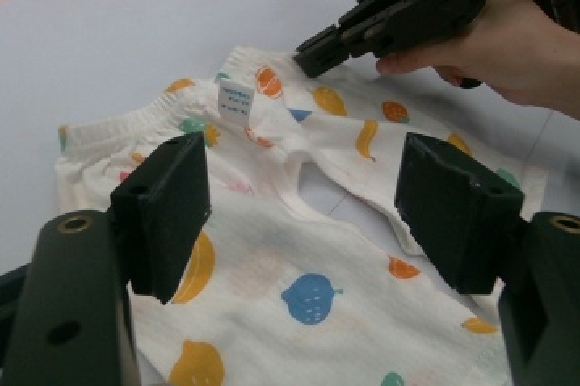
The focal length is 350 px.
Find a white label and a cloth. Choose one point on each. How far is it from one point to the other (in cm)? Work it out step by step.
White label: pixel (236, 94), depth ≈ 22.6 cm
Cloth: pixel (299, 309), depth ≈ 19.1 cm
Difference in the image plane ≈ 13.3 cm
Depth difference = 22.6 - 19.1 = 3.5 cm
Total distance = √(difference in the image plane² + depth difference²) = √(13.3² + 3.5²) = 13.8 cm
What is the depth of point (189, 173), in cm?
9.9
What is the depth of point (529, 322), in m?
0.071
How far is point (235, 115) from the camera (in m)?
0.234
